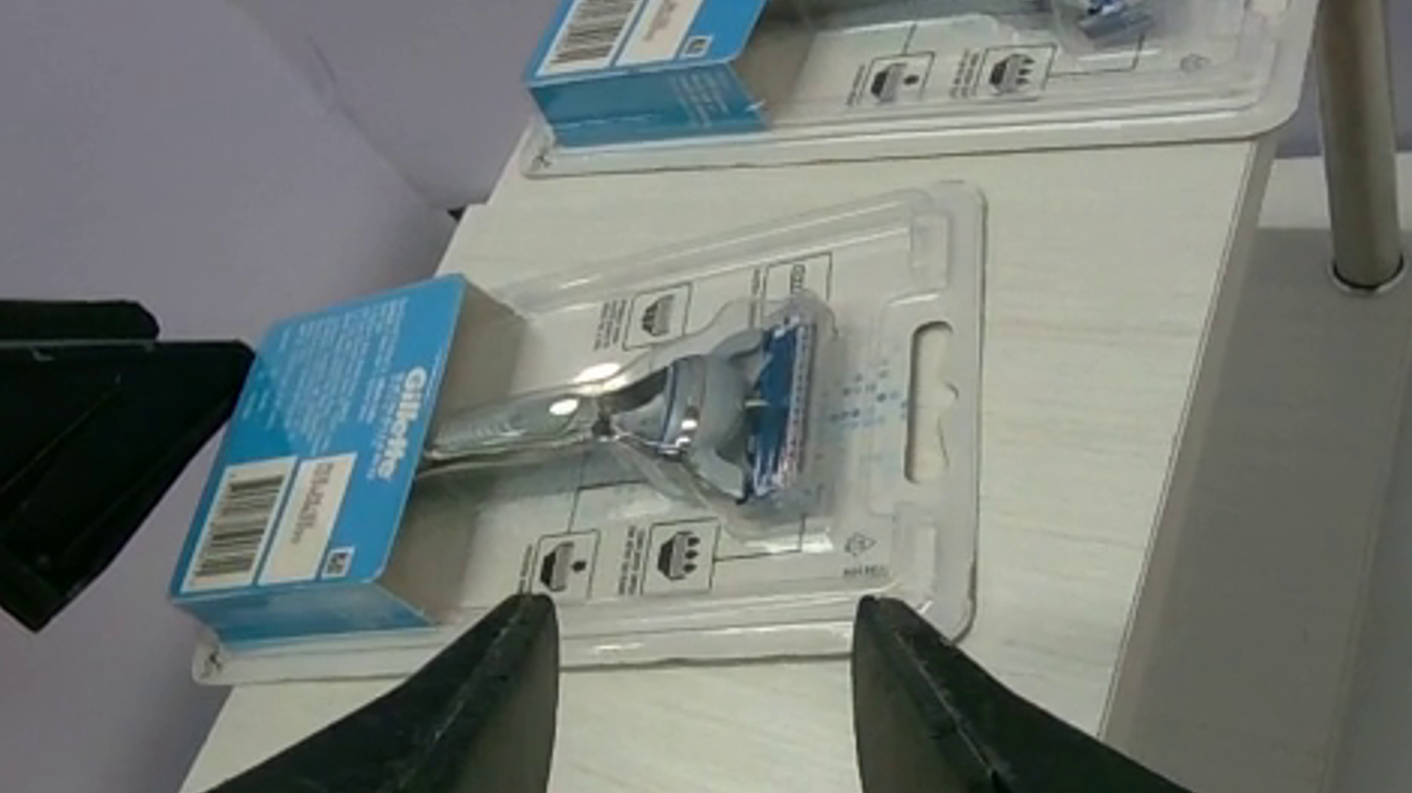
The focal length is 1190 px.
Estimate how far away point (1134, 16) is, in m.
0.238
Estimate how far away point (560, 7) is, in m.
0.315
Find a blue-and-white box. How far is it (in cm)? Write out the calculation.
Location: (307, 545)
Endpoints: (297, 635), (396, 291)
Size in the image = √((396 − 297)² + (635 − 291)²) = 358 px
Physical size ≈ 8.5 cm
Depth = focal length × physical size ÷ size in the image = 1190 × 8.5 ÷ 358 = 28.3 cm
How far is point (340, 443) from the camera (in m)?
0.271
